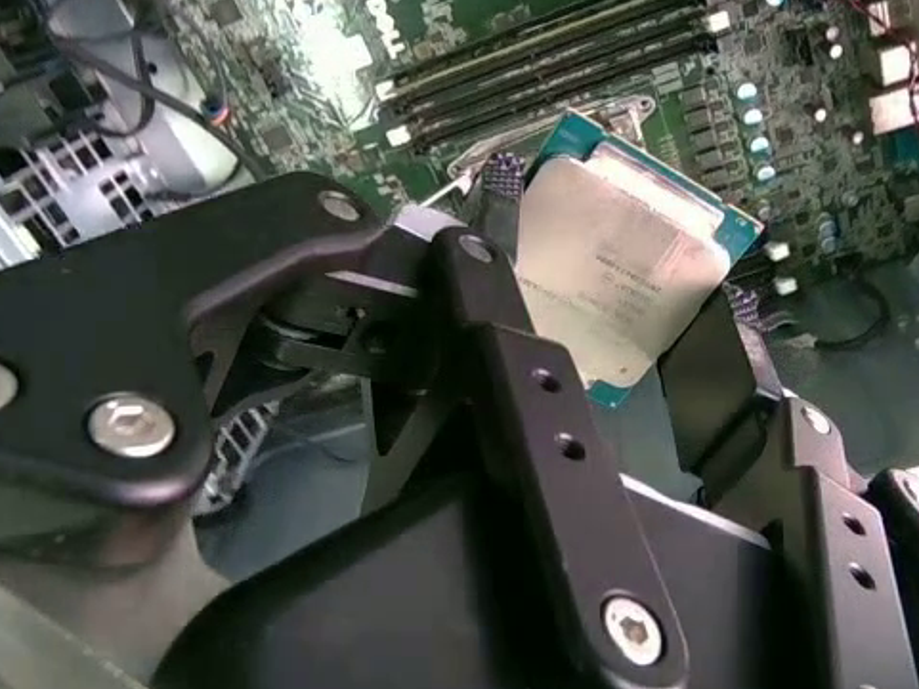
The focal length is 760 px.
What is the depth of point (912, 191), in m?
0.356
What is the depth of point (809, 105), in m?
0.344
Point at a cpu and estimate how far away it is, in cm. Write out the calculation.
Position in the image: (623, 271)
Opposite edges: (520, 205), (691, 320)
Size in pixels = √((691 − 520)² + (320 − 205)²) = 206 px
Actual size ≈ 3.9 cm
Depth = focal length × actual size / size in pixels = 760 × 3.9 / 206 = 14.4 cm
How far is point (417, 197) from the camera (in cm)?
37.5
